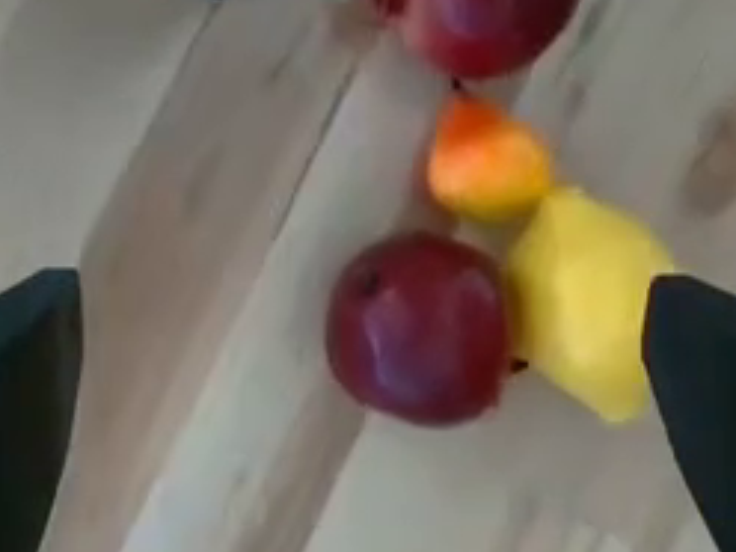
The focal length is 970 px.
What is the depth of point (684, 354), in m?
0.097
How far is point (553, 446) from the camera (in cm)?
27.8
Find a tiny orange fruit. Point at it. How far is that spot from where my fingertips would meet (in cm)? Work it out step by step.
Where the fingertips would meet: pixel (366, 333), depth ≈ 11.0 cm
Tiny orange fruit: pixel (485, 158), depth ≈ 24.6 cm
Forward = object depth - fingertip depth = 24.6 - 11.0 = 13.6 cm
Right of the fingertips ≈ 4.3 cm
Down from the fingertips ≈ -2.1 cm
Distance = √(forward² + right² + down²) = √(13.6² + 4.3² + (-2.1)²) = 14.4 cm
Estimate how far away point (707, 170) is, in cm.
28.4
